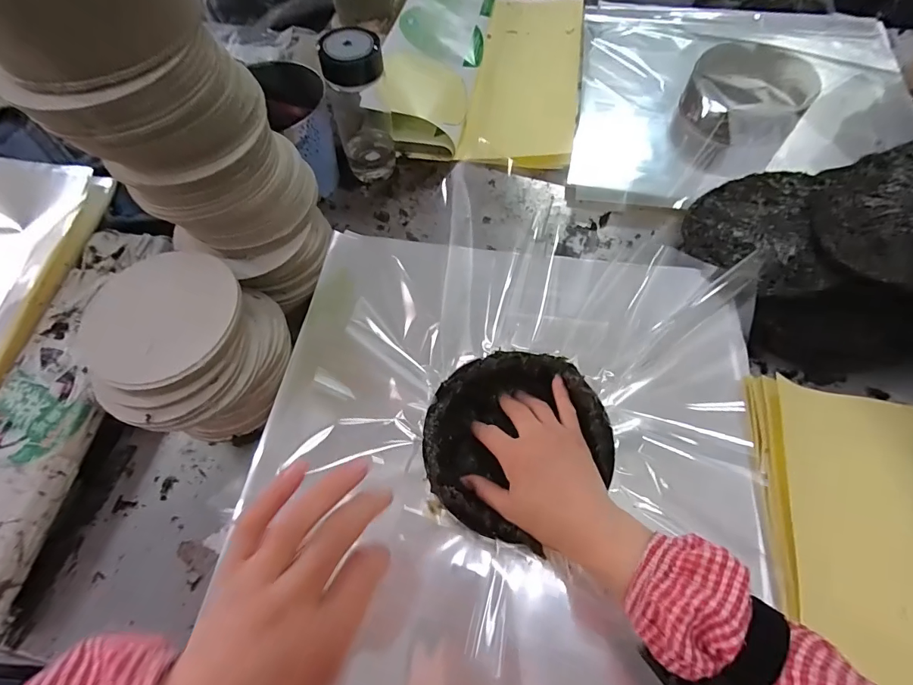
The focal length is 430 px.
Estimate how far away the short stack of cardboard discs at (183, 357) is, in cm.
45.1
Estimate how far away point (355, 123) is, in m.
0.567
